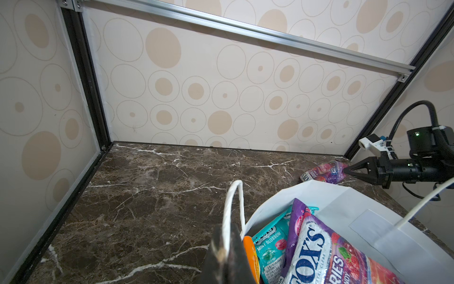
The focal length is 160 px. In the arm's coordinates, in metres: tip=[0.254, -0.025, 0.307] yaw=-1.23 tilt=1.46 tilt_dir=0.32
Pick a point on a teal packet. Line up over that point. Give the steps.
Teal packet: at (270, 239)
Going straight down, the gripper lands at: (223, 233)
Error right in the picture ≈ 0.083 m
Error up in the picture ≈ 0.059 m (measured parallel to the ground, though from here the point appears below the landing spot)
Picture right, in the arm's axes = (cos(yaw), sin(yaw)) = (cos(-1.23), sin(-1.23)) = (0.334, -0.942)
Picture up, in the arm's axes = (-sin(yaw), cos(yaw)) = (0.942, 0.334)
Move = error right × picture right + error up × picture up = 0.083 × (0.334, -0.942) + 0.059 × (0.942, 0.334) = (0.083, -0.058) m
Target = tip + move = (0.254, -0.025) + (0.083, -0.058) = (0.337, -0.083) m
Distance to move = √(0.083² + (-0.058)²) = 0.101 m
Lined up to begin with (within 0.02 m)? 0.101 ≥ 0.02, so no
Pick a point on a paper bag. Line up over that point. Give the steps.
Paper bag: at (360, 219)
Going straight down, the gripper lands at: (223, 233)
Error right in the picture ≈ 0.206 m
Error up in the picture ≈ 0.075 m
Picture right, in the arm's axes = (cos(yaw), sin(yaw)) = (cos(-1.23), sin(-1.23)) = (0.334, -0.942)
Picture up, in the arm's axes = (-sin(yaw), cos(yaw)) = (0.942, 0.334)
Move = error right × picture right + error up × picture up = 0.206 × (0.334, -0.942) + 0.075 × (0.942, 0.334) = (0.139, -0.169) m
Target = tip + move = (0.254, -0.025) + (0.139, -0.169) = (0.393, -0.194) m
Distance to move = √(0.139² + (-0.169)²) = 0.219 m
Lined up to begin with (within 0.02 m)? 0.219 ≥ 0.02, so no
